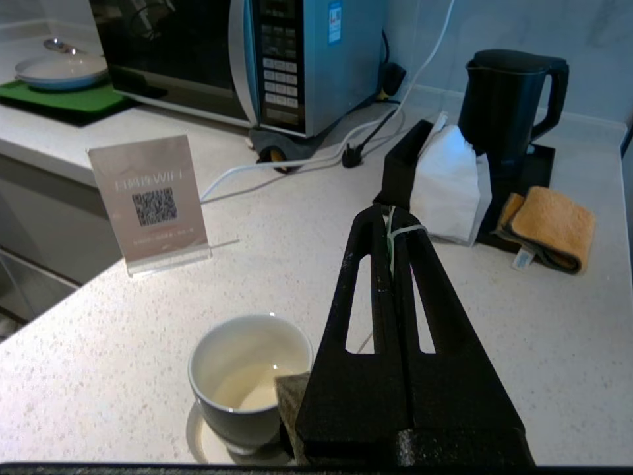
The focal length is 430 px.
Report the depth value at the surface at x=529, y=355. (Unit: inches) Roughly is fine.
It's 17in away.
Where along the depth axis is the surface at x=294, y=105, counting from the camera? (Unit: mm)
I'd say 733mm.
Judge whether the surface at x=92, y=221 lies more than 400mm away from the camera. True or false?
true
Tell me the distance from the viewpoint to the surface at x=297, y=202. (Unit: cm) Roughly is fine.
Depth: 66cm.
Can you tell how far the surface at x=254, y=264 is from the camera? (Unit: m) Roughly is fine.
Approximately 0.55m.
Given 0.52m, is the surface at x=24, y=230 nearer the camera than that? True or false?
false
